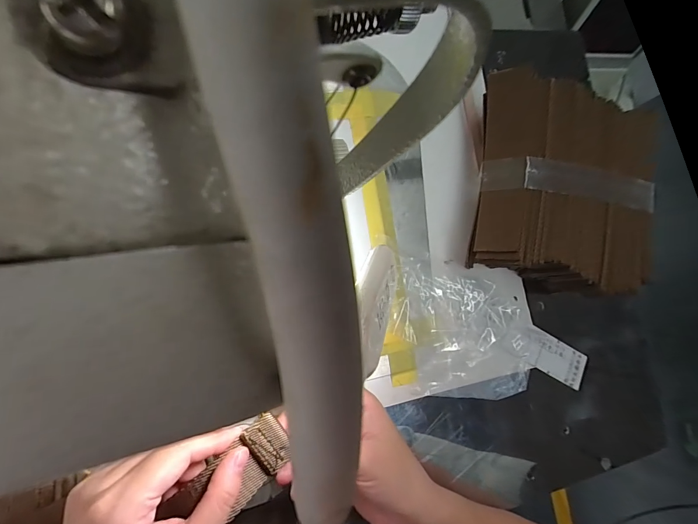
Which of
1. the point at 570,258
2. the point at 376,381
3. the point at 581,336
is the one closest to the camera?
the point at 570,258

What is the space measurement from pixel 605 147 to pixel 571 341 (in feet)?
0.618

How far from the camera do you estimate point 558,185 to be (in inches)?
11.25

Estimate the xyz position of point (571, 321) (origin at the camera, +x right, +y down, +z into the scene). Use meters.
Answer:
(0.215, 0.058, 0.338)

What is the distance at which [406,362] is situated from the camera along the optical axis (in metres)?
0.305

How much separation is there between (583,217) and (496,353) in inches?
5.23

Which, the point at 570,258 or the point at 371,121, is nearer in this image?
the point at 570,258

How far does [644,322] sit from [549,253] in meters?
0.242

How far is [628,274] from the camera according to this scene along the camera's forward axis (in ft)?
0.911

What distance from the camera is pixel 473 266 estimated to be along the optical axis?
325mm

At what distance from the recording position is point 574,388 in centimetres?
34.0

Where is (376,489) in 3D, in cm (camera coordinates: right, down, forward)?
(1.8, 14.7, 22.6)

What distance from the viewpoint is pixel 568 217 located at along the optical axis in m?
0.273

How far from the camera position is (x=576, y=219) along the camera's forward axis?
27.5cm

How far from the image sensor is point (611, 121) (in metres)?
0.283

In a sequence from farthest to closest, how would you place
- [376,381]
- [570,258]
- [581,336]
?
[581,336] → [376,381] → [570,258]

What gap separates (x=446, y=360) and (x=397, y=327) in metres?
0.050

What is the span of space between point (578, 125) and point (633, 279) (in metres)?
0.131

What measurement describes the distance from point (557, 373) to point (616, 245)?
0.136 meters

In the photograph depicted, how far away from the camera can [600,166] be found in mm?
281

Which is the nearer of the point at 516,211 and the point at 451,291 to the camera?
the point at 516,211

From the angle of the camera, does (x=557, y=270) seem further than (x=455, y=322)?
No

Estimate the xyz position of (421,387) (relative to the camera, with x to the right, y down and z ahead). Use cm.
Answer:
(6.3, 10.9, 30.3)
